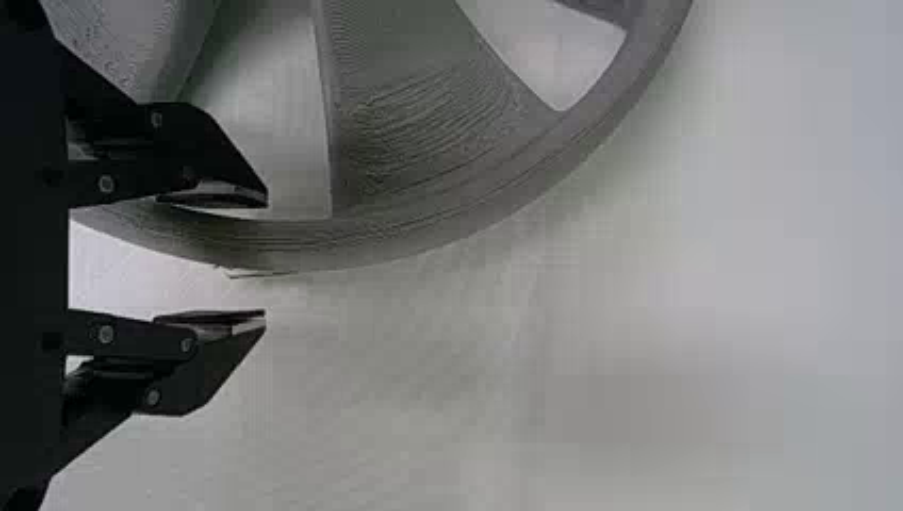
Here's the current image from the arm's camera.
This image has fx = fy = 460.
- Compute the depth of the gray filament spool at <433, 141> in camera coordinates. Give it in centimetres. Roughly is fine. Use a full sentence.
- The gray filament spool at <433, 141> has a depth from the camera of 17 cm.
